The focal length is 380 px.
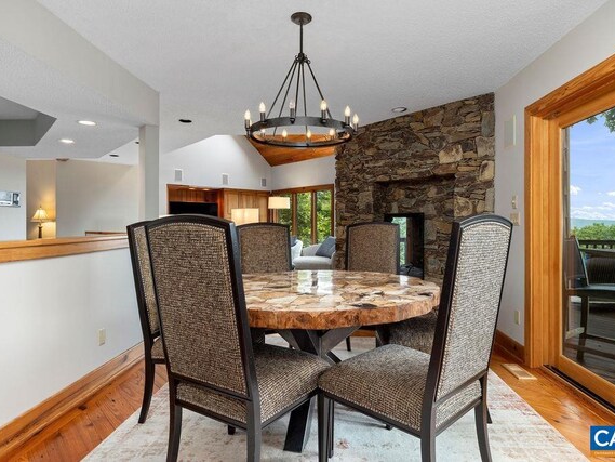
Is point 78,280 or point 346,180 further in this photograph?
point 346,180

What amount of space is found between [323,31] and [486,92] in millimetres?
1909

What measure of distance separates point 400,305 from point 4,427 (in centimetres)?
190

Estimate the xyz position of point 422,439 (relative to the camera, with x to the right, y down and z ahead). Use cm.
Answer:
(37, 66, 122)

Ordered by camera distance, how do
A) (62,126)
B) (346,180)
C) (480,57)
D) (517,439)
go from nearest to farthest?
(517,439), (480,57), (62,126), (346,180)

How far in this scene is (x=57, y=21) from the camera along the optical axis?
226cm

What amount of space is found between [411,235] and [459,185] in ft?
3.84

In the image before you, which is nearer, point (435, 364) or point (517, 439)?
point (435, 364)

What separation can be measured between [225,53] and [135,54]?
2.06 feet

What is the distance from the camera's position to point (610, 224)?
2.28 metres

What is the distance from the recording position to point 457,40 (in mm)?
2505

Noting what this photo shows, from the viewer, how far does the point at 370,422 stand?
202 cm

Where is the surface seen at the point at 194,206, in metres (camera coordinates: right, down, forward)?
(-2.55, -0.56, 8.75)

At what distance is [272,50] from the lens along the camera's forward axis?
8.82 feet

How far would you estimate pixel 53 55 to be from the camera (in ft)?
7.31

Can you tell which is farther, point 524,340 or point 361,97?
point 361,97

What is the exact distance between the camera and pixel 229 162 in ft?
29.8

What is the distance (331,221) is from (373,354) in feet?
21.7

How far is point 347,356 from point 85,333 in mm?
1839

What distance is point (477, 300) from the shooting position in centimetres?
132

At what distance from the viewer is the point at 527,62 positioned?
2.84m

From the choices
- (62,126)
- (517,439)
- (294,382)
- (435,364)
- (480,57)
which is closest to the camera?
(435,364)

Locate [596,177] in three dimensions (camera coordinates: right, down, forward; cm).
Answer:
(184, -34, 240)
